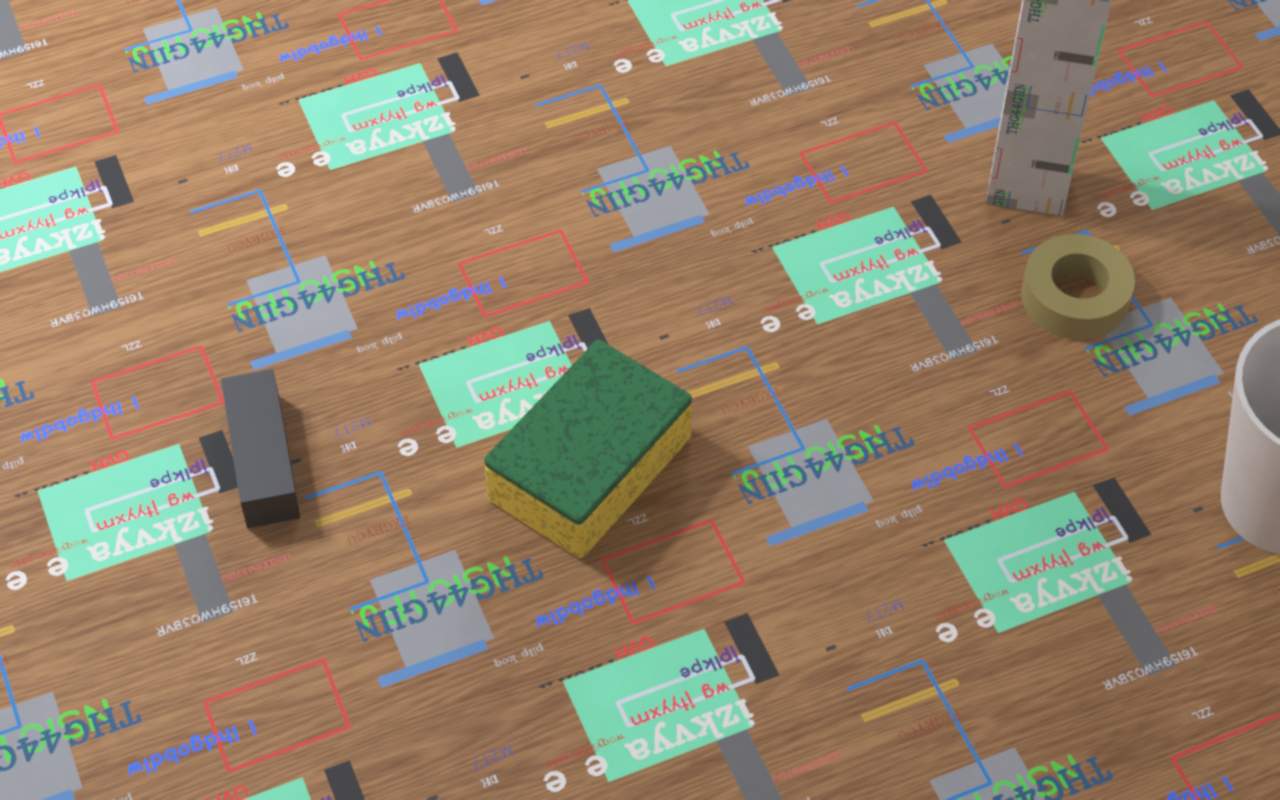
<question>Depth of point 499,451 from the viewer? Measure in mm. Roughly is fine. Don't use digits.</question>
<answer>one thousand one hundred ninety millimetres</answer>
<question>Camera-to-point 1277,549 range? Measure in mm. Roughly is fine. Don't use digits.</question>
<answer>one thousand one hundred ninety-six millimetres</answer>
<question>does the camera sit more than 930 millimetres from point 534,518</question>
<answer>yep</answer>
<question>Depth of the block at 260,449 from the viewer? Measure in mm. Roughly is fine. Don't use digits.</question>
<answer>one thousand two hundred eight millimetres</answer>
